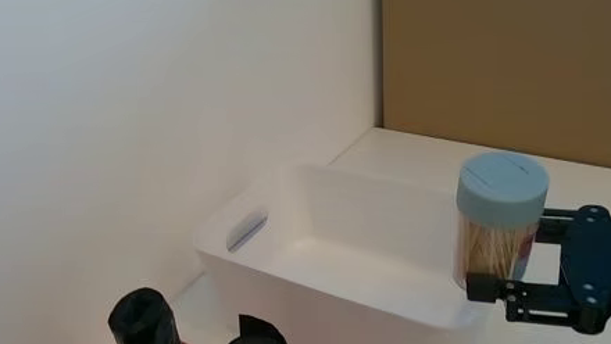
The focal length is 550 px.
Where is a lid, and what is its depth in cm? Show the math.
Pixel: (501, 185)
Opposite edges: (458, 182), (544, 196)
Size in pixels = sqrt((544 - 458)^2 + (196 - 182)^2) = 87 px
True size: about 4.8 cm
Depth = focal length * true size / size in pixels = 550 * 4.8 / 87 = 30.3 cm
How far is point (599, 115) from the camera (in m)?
0.81
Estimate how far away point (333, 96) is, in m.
0.87
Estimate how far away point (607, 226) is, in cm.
33.8
